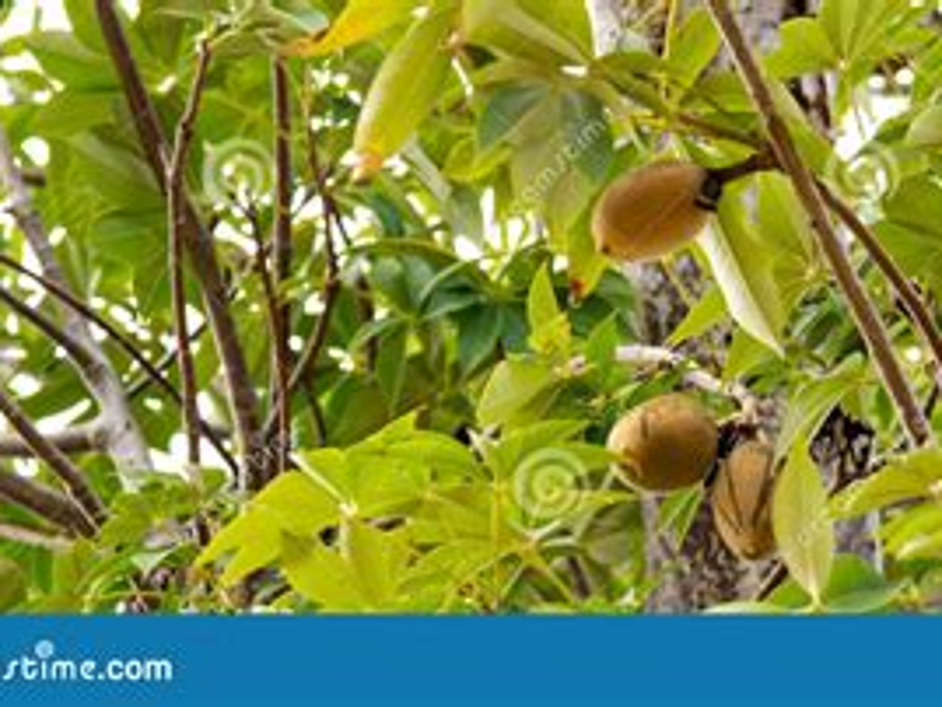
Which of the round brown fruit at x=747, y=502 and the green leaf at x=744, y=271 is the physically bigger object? The green leaf is physically larger.
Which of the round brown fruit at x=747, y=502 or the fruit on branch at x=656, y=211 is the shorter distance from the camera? Looks like the fruit on branch.
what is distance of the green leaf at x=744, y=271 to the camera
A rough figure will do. Approximately 11 ft.
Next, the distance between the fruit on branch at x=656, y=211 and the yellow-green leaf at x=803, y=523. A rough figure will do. It comes to 1 ft.
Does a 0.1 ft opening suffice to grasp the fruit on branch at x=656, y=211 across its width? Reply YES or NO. NO
